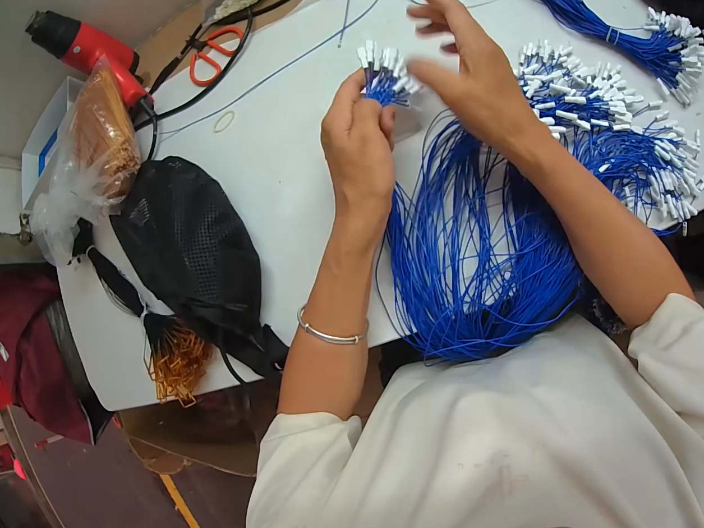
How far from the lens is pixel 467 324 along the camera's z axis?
12.57 inches

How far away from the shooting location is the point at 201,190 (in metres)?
0.329

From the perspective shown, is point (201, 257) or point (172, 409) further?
point (172, 409)

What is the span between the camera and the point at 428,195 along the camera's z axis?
312 mm

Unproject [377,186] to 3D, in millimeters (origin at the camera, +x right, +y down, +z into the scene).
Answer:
(18, -56, 244)

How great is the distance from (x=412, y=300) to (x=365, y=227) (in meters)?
0.099

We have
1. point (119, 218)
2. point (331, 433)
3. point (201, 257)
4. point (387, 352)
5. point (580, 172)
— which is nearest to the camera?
point (580, 172)

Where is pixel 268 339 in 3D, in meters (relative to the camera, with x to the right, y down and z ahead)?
(-0.093, 0.084, 0.372)

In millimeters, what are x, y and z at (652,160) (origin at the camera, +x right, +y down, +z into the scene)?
(295, -102, 233)

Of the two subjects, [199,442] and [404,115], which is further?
[199,442]

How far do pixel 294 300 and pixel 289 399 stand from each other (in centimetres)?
10.5

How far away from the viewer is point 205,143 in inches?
15.39

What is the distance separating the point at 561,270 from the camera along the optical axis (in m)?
0.275

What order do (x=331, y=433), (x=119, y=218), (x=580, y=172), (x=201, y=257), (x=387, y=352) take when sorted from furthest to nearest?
(x=387, y=352), (x=119, y=218), (x=201, y=257), (x=331, y=433), (x=580, y=172)

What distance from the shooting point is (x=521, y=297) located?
29.5 centimetres

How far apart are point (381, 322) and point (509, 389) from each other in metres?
0.143

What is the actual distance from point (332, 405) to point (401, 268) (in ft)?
0.473

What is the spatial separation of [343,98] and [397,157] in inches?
3.72

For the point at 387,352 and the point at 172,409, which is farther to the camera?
the point at 172,409

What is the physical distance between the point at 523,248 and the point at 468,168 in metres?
0.091

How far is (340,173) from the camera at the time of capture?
0.248m

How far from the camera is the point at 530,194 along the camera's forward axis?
0.937 feet

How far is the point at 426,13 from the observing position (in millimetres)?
236
